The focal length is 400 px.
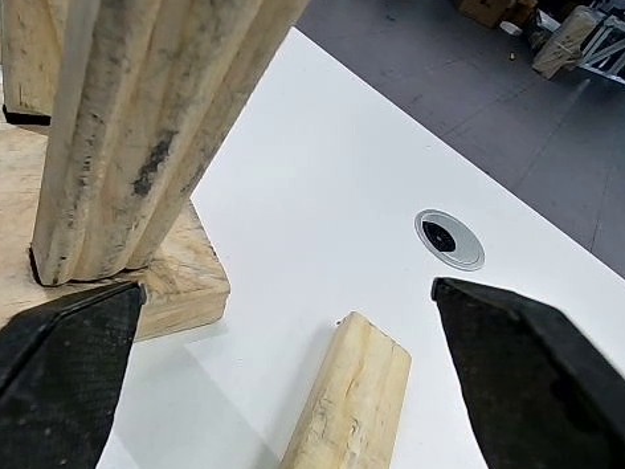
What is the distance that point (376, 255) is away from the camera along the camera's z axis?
10.67 inches

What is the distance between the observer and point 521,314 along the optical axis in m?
0.07

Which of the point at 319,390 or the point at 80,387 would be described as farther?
the point at 319,390

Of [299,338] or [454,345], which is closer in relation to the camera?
[454,345]

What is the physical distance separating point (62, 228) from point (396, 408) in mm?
144

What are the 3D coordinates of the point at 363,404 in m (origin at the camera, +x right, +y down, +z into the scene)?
(0.021, 0.071, 0.163)

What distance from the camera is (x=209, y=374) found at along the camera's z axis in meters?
0.17

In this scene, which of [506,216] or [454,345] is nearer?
[454,345]

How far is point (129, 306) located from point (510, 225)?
35.1cm

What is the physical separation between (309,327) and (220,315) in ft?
0.16

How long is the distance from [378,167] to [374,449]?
0.779 feet

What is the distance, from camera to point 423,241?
0.992 ft

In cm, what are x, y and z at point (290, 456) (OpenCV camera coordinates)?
(-0.8, 8.4, 14.7)

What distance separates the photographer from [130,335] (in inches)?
3.50

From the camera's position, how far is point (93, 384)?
0.240ft

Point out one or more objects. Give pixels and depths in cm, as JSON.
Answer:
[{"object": "loose leg", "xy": [336, 455], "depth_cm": 14.4}]

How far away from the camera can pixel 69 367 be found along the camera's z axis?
6.6 centimetres

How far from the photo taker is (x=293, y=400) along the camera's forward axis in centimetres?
17.5
